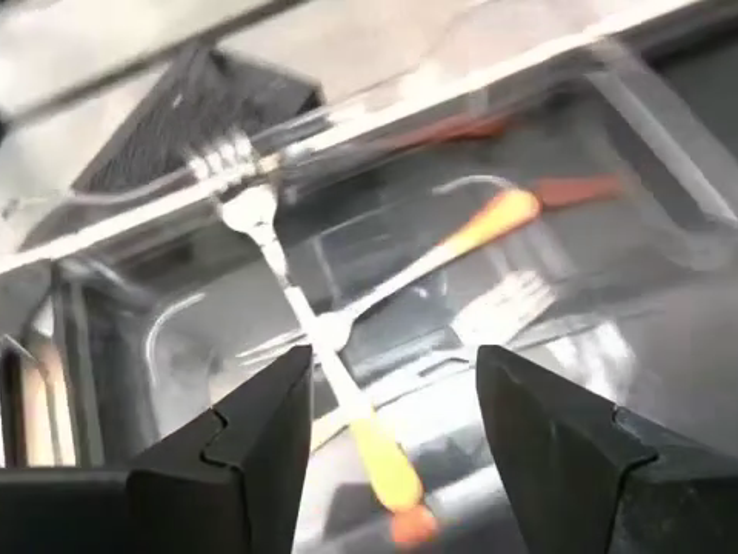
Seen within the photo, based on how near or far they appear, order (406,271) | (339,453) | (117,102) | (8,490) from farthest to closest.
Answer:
(117,102), (406,271), (339,453), (8,490)

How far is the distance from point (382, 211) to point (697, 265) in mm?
163

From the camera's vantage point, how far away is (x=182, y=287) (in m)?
0.275

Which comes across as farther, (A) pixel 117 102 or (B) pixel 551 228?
(A) pixel 117 102

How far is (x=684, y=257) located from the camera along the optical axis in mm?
257

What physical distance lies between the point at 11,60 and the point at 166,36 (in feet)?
1.840

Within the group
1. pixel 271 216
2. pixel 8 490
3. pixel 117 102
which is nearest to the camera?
pixel 8 490

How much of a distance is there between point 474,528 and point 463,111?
0.216 metres

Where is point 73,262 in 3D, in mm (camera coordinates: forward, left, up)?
(268, 164, 8)

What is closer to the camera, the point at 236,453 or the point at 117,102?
the point at 236,453

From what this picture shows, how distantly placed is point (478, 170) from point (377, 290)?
0.093 m

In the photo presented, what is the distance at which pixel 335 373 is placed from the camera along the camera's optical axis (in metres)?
0.243

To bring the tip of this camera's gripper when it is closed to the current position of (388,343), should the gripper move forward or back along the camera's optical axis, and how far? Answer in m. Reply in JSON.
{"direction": "forward", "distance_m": 0.137}

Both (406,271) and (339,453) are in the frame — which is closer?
(339,453)

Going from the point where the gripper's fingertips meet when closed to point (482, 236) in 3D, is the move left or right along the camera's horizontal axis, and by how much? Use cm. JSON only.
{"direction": "right", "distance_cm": 5.3}

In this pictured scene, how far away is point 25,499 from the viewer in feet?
0.112

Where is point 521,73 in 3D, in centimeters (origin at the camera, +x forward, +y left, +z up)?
(29.1, -8.8, 11.8)

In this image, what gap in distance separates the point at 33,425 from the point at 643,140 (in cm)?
35.8

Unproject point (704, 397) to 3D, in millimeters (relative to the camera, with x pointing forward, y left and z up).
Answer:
(229, -153, -55)

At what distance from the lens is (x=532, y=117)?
0.300 meters

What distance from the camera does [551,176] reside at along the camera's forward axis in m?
0.285

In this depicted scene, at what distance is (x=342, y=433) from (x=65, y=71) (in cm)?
179.9

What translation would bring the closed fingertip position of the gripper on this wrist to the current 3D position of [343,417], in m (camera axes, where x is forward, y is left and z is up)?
(0.126, 0.018, -0.047)

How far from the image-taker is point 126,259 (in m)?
0.276

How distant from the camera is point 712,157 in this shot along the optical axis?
278mm

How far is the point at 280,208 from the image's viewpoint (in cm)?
28.5

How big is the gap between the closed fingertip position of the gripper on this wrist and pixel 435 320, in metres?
0.142
